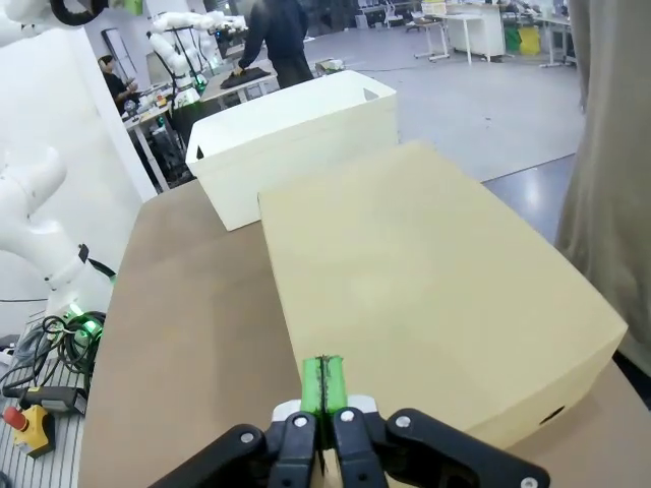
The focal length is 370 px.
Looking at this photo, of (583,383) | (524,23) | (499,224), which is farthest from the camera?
(524,23)

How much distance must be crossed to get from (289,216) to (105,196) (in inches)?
67.66

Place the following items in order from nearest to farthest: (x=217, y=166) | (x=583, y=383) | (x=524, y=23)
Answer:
(x=583, y=383)
(x=217, y=166)
(x=524, y=23)

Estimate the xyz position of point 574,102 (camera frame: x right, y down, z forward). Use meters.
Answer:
(2.523, -1.539, 2.891)

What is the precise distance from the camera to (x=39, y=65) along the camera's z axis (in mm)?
1118

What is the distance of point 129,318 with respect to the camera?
0.512m

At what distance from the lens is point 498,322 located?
22.5 centimetres

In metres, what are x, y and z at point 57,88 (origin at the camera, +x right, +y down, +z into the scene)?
(-1.234, -0.767, 1.261)

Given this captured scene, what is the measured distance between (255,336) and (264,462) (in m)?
0.345

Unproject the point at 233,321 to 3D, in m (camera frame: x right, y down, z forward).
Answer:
(-0.115, 0.085, 0.456)

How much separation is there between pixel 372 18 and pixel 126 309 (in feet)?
21.812

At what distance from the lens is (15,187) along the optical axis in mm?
524

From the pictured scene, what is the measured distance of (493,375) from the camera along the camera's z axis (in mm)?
198

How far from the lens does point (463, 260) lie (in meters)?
0.275

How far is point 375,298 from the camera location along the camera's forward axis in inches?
10.63

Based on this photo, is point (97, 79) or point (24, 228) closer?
point (24, 228)

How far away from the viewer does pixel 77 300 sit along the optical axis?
674mm

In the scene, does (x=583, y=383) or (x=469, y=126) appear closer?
(x=583, y=383)

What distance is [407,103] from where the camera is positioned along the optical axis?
11.596ft

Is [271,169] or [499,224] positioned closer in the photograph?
[499,224]

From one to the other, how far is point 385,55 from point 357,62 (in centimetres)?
51.1

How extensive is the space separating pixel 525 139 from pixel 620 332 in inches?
111.71

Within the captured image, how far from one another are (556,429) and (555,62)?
17.607ft
